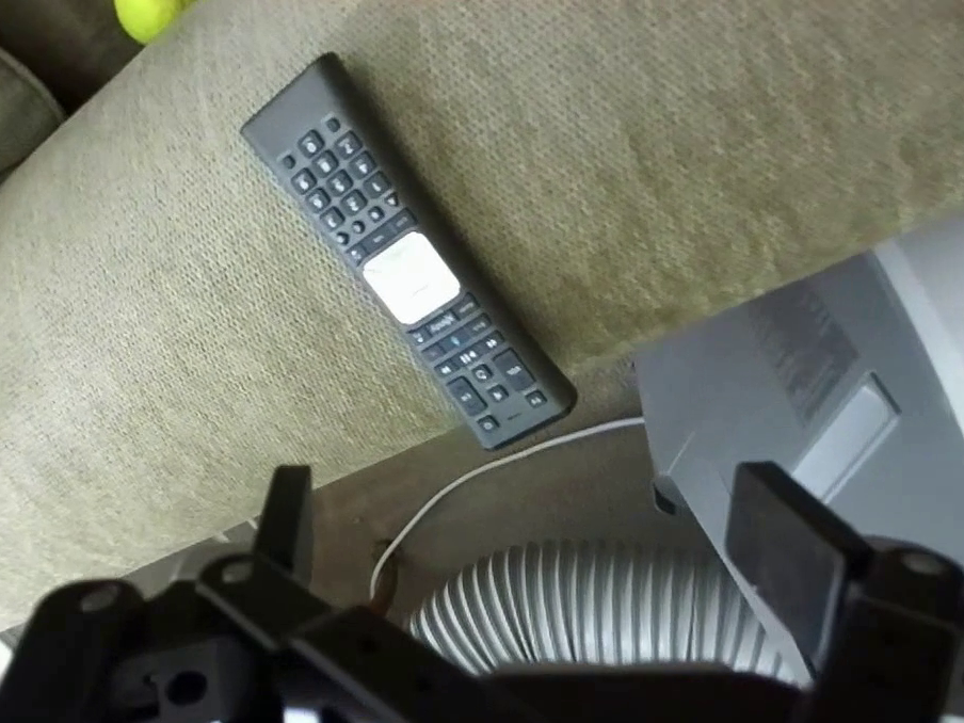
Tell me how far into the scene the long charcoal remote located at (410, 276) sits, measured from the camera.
33.5 centimeters
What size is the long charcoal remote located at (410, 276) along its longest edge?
18.2 centimeters
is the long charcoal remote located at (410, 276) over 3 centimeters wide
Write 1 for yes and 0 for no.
1
